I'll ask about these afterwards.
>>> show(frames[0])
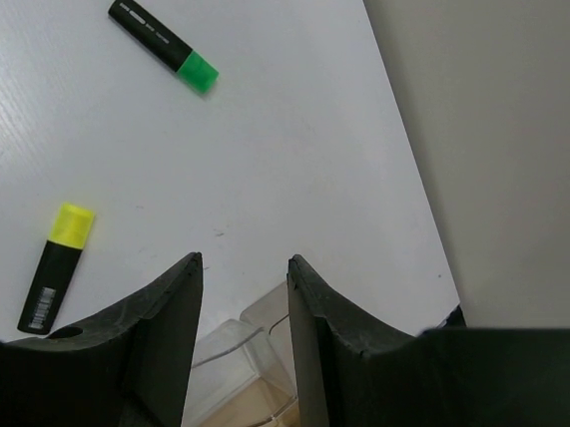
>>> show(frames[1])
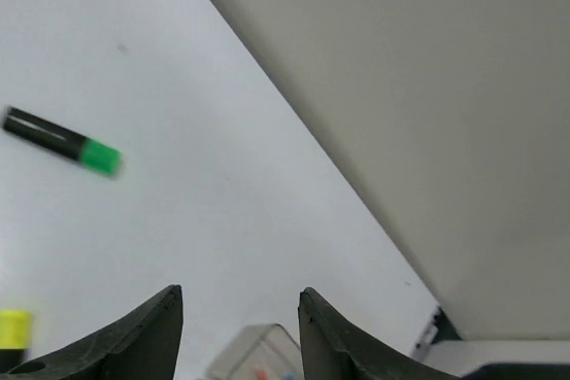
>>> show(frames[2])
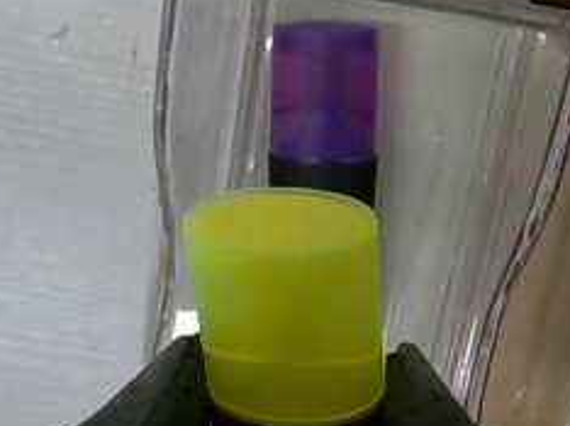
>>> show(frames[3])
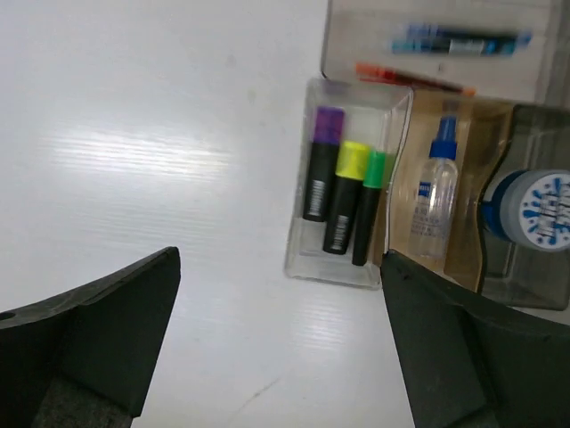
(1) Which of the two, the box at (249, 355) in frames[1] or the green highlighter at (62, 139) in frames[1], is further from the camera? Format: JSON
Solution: {"estimate": "box"}
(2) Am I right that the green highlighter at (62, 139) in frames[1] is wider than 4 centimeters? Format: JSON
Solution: {"estimate": false}
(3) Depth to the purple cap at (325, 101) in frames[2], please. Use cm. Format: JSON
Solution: {"estimate_cm": 22.8}
